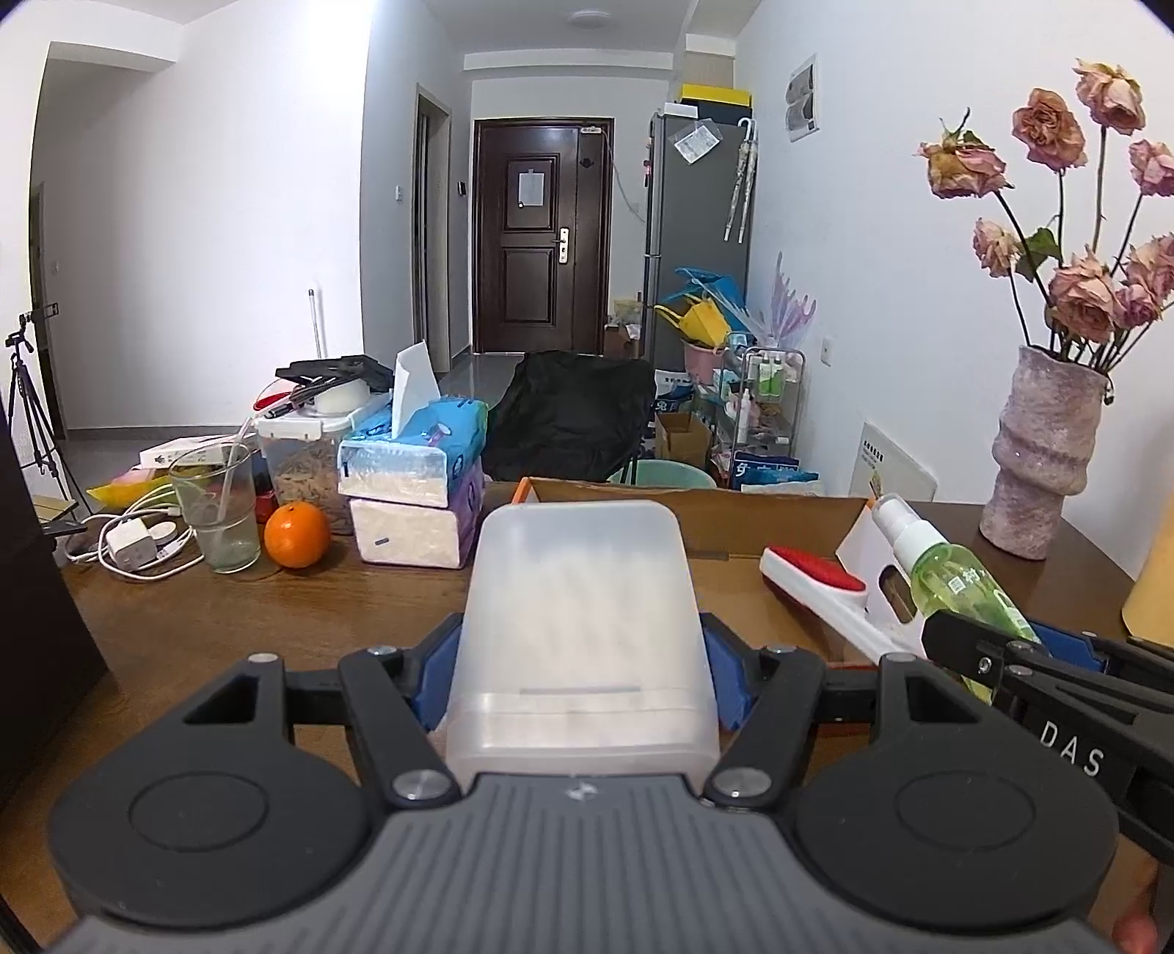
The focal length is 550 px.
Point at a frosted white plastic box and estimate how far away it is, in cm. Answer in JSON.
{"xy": [580, 657], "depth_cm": 10.3}
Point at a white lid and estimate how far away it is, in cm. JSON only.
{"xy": [910, 534], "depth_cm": 20.0}
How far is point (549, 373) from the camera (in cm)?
179.4
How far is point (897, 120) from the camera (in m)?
1.09
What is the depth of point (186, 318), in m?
2.46
